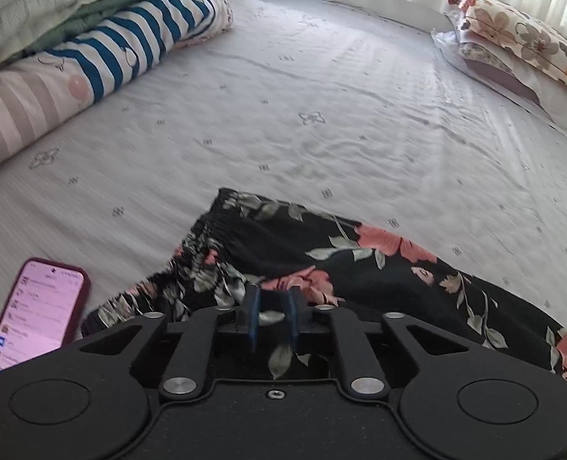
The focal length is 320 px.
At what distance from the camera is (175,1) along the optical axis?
1.655 ft

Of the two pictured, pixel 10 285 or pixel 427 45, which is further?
pixel 427 45

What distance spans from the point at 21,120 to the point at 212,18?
48.4 centimetres

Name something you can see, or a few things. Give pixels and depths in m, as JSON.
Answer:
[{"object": "phone", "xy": [37, 314], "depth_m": 0.203}]

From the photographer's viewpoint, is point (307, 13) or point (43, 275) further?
point (307, 13)

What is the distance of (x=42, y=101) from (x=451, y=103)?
31.76 inches

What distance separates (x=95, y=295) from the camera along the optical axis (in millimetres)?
237

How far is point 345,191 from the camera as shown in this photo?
0.37m

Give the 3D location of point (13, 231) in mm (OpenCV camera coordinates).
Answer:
(-290, 6, 254)

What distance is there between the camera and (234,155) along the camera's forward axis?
380mm

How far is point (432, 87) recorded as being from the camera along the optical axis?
2.251 feet

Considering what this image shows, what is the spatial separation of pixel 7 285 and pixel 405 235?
41.7 cm

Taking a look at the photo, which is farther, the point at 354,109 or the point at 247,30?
the point at 247,30

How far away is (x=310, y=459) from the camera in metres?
0.04

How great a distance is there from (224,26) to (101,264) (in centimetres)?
70.3

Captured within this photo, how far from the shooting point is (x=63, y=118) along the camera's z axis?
36.8 centimetres

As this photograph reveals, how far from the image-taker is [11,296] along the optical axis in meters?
0.21

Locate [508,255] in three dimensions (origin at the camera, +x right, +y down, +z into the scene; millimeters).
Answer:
(297, 37, 348)
